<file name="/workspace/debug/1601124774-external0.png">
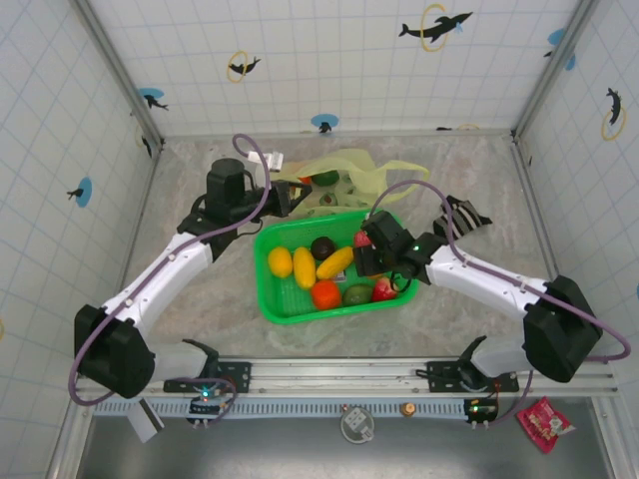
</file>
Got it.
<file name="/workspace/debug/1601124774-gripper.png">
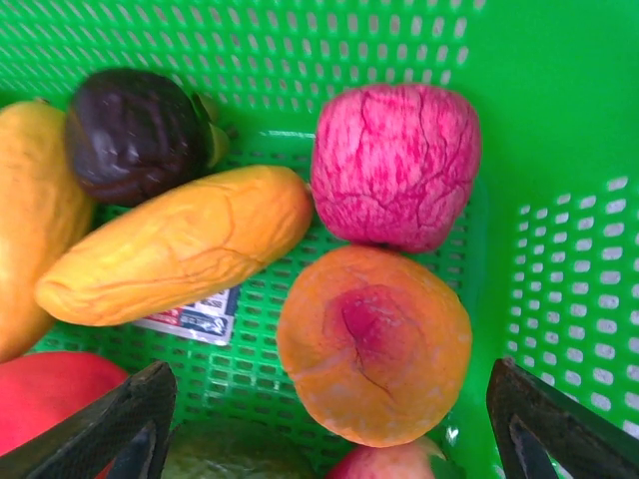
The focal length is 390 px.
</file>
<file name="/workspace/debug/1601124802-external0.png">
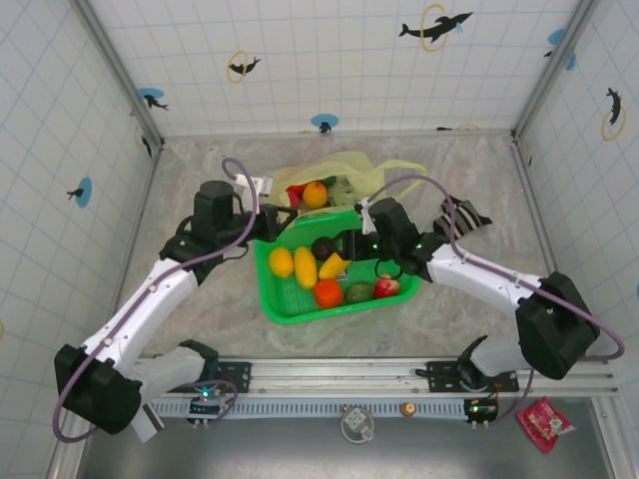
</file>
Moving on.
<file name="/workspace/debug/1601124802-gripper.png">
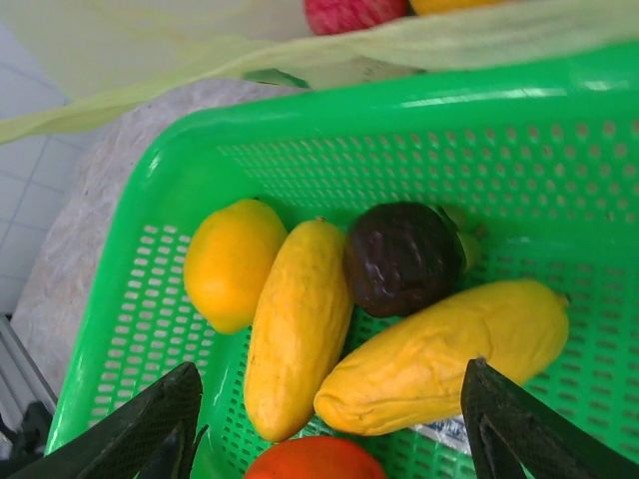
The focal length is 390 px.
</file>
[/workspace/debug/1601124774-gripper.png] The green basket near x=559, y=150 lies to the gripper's right.
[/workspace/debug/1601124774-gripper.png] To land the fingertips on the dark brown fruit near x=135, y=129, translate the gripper 3 inches to the left, 2 inches up and 3 inches forward.
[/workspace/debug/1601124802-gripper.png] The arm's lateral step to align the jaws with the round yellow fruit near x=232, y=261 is 2 inches to the left.
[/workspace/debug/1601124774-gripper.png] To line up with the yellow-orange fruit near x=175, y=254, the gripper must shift left.
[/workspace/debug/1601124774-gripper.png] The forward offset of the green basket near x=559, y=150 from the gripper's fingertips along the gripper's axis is 3 inches.
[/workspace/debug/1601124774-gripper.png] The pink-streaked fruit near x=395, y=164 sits 3 inches from the gripper's fingertips.
